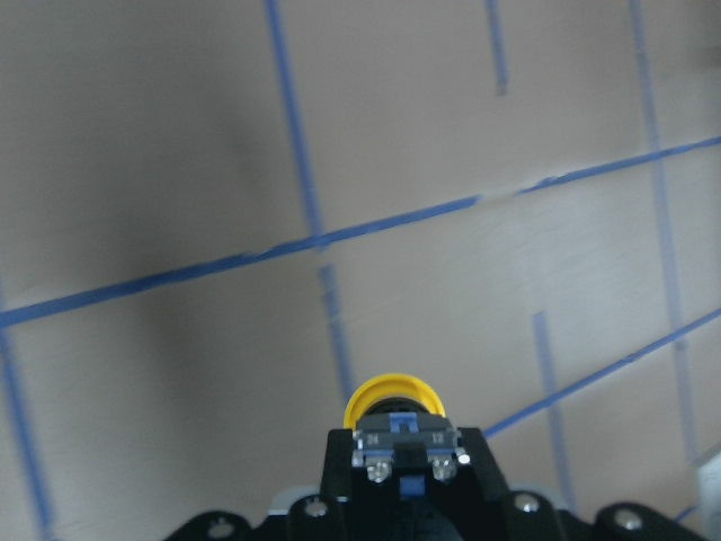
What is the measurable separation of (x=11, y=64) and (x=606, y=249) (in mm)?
624

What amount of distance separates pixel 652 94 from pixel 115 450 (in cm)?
73.8

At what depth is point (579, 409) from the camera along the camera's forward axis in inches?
24.49

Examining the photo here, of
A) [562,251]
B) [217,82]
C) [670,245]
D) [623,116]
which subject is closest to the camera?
[217,82]

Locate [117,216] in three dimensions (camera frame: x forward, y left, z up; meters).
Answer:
(0.388, 0.182, 0.041)

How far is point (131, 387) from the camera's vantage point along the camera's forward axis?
39.2cm

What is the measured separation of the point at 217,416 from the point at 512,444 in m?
0.325

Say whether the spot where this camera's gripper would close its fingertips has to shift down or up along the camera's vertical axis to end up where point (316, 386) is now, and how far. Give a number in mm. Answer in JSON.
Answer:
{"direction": "down", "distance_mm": 43}

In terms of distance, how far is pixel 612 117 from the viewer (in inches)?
25.58

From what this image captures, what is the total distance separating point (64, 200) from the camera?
37.1 cm

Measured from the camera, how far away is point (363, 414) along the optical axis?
186mm

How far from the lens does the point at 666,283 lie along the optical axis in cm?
70.2

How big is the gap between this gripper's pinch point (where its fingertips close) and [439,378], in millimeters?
374

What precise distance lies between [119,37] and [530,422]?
53.8cm

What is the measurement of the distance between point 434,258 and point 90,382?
12.56 inches

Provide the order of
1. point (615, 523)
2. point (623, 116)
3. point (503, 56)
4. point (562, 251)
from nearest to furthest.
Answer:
point (615, 523) → point (503, 56) → point (562, 251) → point (623, 116)

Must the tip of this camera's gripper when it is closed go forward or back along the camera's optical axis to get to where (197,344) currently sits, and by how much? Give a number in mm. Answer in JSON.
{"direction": "forward", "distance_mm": 254}

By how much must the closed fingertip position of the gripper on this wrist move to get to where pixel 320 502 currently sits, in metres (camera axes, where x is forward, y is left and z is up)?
(-0.051, 0.021, 0.009)

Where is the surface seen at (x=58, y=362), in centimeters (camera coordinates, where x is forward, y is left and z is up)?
(36.9, 21.6, -6.4)

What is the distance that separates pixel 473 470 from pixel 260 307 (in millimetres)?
334

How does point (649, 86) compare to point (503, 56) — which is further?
point (649, 86)

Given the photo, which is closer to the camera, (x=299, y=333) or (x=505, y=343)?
(x=299, y=333)

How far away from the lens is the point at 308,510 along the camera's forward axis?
109 millimetres

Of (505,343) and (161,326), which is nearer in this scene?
(161,326)

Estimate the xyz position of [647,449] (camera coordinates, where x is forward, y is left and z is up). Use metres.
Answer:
(0.684, -0.372, -0.231)

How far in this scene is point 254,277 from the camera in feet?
1.431

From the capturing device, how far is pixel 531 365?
58.4 centimetres
